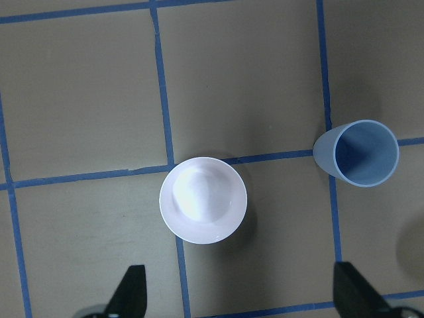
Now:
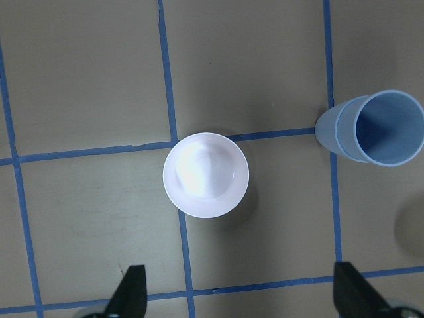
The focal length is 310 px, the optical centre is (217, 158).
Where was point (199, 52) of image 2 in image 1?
[195, 76]
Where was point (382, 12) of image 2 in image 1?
[377, 35]
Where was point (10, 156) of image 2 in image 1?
[4, 182]
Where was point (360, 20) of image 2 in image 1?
[355, 43]
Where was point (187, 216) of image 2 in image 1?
[184, 241]
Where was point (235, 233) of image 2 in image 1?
[234, 258]
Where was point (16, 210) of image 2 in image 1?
[9, 236]
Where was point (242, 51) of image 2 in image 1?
[238, 74]
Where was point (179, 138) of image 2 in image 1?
[175, 162]
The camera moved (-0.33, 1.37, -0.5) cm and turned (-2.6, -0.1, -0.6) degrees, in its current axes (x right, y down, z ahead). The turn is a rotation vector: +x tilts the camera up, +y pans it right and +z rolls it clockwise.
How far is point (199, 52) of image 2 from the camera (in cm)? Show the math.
In image 1: (195, 76)
Lens distortion: small
Corrected for the turn = (195, 76) rotated by (2.6, 0.1, 0.6) degrees = (196, 61)
Parallax in y = 61 - 52 = 9 px, too small to triangulate
Estimated depth ≈ 44.6 cm
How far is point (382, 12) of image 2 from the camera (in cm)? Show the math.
In image 1: (377, 35)
Lens distortion: small
Corrected for the turn = (377, 35) rotated by (2.6, 0.1, 0.6) degrees = (382, 20)
Parallax in y = 20 - 12 = 8 px, too small to triangulate
Estimated depth ≈ 44.2 cm
